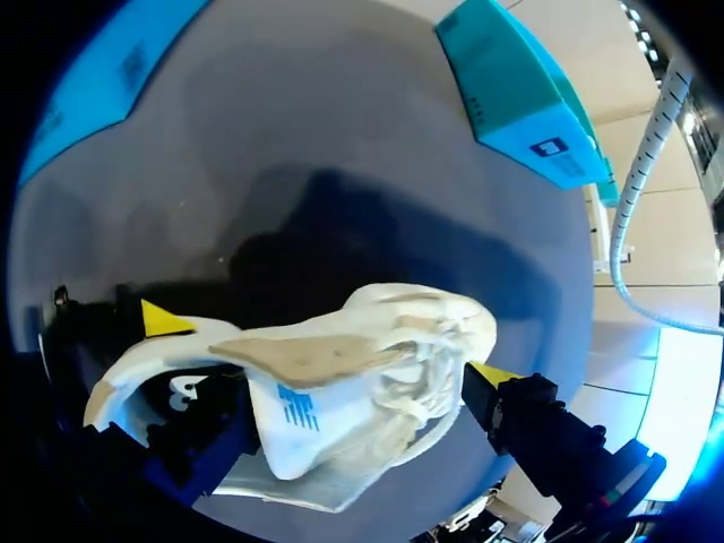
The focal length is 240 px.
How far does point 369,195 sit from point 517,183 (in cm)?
26.5

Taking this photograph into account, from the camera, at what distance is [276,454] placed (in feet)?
0.21

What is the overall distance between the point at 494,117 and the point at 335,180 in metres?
0.23

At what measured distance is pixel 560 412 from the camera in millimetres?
50

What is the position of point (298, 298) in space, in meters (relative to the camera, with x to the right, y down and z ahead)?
(-0.059, 0.015, 0.168)

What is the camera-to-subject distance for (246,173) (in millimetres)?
147

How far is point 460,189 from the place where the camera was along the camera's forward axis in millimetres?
245

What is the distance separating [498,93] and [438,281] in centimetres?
25.8

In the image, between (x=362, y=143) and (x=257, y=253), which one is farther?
(x=362, y=143)

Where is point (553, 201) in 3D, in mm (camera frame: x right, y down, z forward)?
(372, -161, 384)

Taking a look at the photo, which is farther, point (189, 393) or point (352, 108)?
point (352, 108)

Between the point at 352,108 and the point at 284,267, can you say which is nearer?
the point at 284,267

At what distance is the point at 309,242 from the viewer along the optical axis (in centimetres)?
17.2

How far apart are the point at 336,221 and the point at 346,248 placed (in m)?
0.02

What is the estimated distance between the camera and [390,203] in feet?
0.67

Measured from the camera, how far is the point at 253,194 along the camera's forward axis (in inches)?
5.95

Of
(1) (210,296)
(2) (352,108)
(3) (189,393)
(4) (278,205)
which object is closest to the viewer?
(3) (189,393)

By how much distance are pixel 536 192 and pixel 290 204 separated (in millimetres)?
407

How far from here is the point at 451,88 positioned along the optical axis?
251mm

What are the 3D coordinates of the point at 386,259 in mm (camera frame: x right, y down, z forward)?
(7, -16, 201)

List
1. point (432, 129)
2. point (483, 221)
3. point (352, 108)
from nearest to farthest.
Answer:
1. point (352, 108)
2. point (432, 129)
3. point (483, 221)

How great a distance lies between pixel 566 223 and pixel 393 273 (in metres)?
0.49

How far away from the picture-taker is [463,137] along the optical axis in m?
0.25
